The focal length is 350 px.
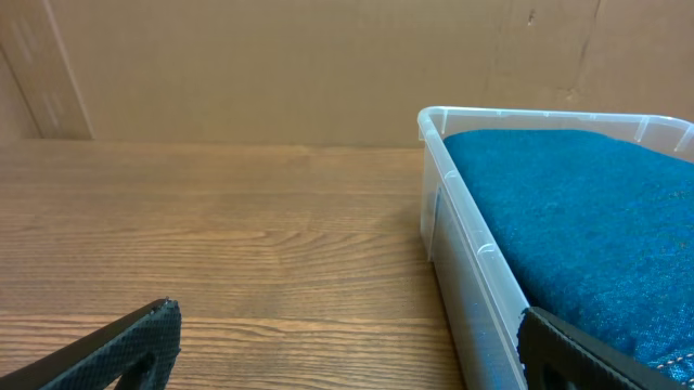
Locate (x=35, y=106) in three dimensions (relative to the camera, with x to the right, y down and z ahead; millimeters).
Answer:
(-524, -149, 583)

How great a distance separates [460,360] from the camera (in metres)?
0.263

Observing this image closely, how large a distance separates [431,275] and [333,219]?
0.448 ft

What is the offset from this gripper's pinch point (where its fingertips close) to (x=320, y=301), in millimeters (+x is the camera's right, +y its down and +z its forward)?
(-24, 60, 218)

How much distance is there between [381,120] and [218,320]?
0.420 m

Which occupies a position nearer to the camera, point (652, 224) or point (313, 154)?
point (652, 224)

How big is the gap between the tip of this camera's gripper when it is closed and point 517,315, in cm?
8.5

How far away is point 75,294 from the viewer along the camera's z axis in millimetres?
311

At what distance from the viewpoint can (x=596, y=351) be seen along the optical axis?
0.223ft

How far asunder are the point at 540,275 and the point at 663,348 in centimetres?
5.8

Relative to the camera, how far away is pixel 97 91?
570mm

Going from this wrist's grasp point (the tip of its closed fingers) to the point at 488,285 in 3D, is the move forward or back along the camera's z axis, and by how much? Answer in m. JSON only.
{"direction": "forward", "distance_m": 0.067}

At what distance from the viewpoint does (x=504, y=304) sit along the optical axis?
5.85 inches

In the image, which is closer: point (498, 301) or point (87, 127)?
point (498, 301)

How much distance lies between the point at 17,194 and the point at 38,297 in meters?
0.230

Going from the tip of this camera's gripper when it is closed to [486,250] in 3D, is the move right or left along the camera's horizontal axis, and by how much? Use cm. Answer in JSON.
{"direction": "right", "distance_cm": 7.0}

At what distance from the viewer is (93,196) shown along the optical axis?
1.482 feet

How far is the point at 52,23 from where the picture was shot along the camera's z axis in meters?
0.521

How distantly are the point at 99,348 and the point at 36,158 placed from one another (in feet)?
2.141

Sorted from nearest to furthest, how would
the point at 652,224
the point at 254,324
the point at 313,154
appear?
the point at 652,224
the point at 254,324
the point at 313,154

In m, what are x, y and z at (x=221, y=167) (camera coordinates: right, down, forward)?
(-0.192, -0.043, 0.534)

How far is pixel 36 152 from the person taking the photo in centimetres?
56.1

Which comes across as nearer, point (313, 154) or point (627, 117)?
point (627, 117)

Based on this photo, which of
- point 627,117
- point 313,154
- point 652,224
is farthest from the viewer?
point 313,154

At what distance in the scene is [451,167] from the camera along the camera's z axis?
0.815ft

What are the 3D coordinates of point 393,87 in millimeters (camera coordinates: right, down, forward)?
(73, -177, 574)

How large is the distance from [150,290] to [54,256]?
125mm
